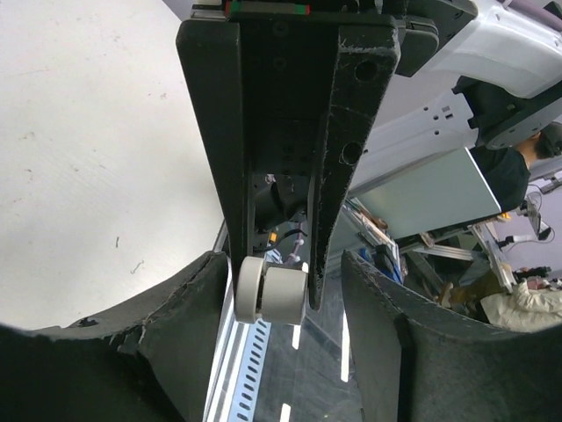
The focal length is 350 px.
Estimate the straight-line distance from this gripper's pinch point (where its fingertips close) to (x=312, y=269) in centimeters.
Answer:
1.8

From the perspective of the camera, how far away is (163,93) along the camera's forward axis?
0.51 metres

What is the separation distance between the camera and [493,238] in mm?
2909

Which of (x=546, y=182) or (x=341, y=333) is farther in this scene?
(x=546, y=182)

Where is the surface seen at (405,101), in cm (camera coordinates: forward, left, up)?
(67.7, -24.5, 22.3)

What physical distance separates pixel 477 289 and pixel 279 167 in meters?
3.03

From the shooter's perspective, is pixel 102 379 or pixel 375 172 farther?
pixel 375 172

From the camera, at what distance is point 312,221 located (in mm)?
152

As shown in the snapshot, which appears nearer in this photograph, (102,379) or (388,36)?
(102,379)

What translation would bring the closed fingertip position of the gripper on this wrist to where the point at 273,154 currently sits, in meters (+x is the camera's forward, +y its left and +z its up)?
(0.031, 0.004, 0.049)

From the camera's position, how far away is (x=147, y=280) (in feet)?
1.23

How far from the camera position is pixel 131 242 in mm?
376

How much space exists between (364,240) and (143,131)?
602 mm

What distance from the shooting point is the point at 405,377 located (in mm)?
64

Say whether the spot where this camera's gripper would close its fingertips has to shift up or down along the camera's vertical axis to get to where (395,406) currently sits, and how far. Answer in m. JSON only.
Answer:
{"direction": "down", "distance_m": 0.022}

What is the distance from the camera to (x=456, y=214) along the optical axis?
2.990ft

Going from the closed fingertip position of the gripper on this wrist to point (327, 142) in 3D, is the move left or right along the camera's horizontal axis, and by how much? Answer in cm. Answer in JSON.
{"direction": "right", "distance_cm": 1.8}

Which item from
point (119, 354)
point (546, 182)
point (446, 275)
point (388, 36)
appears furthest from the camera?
point (446, 275)

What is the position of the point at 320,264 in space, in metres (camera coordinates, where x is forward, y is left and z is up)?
(0.157, -0.018, -0.023)

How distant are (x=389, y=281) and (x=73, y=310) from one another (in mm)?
306

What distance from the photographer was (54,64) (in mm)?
388

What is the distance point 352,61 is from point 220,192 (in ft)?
0.24

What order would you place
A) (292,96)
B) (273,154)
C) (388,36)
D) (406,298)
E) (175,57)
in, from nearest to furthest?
1. (406,298)
2. (388,36)
3. (292,96)
4. (273,154)
5. (175,57)

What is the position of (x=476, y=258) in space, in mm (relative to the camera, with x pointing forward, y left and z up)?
(2942, -1679, -375)

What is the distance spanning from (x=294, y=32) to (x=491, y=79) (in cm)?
26.7

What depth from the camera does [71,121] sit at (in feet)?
1.24

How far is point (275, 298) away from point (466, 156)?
76.4 centimetres
